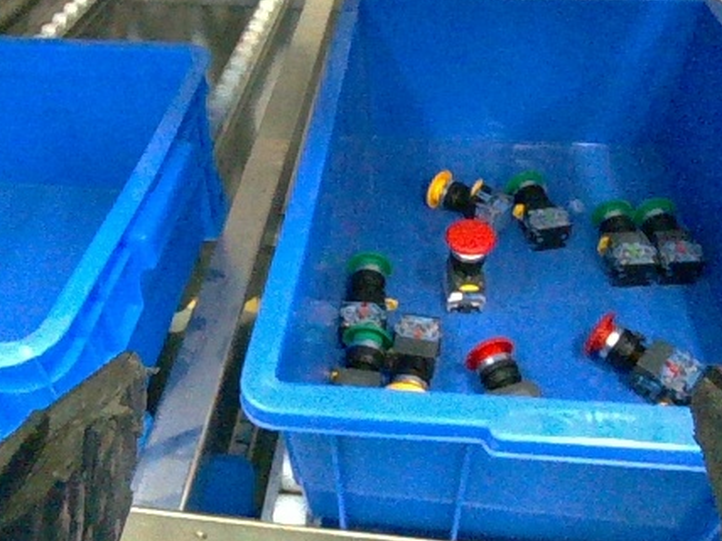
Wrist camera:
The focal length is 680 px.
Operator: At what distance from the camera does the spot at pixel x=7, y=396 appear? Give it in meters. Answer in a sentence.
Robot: The spot at pixel x=7, y=396 lies at roughly 0.352 m from the camera.
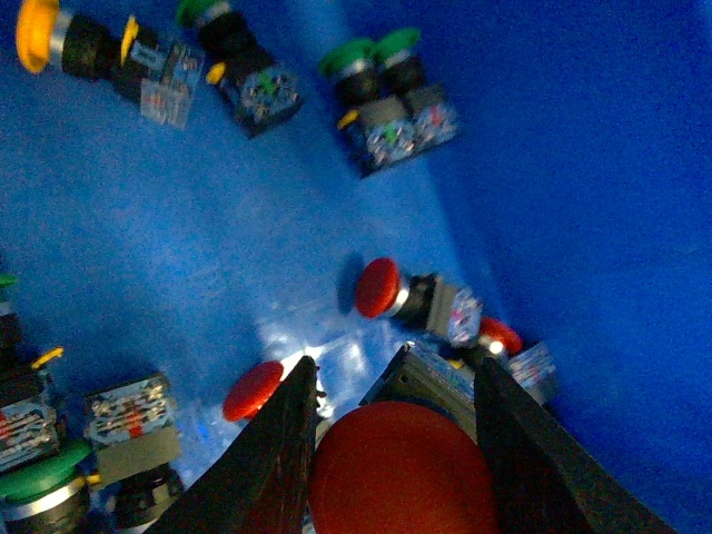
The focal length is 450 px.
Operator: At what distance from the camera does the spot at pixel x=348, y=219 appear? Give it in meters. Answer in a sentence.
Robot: The spot at pixel x=348, y=219 lies at roughly 0.282 m from the camera.
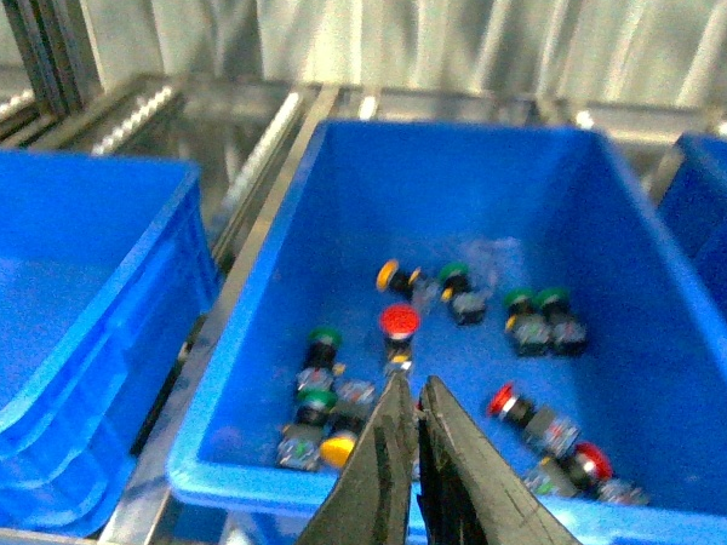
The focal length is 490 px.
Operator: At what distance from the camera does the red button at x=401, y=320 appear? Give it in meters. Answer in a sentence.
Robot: The red button at x=401, y=320 lies at roughly 0.510 m from the camera.
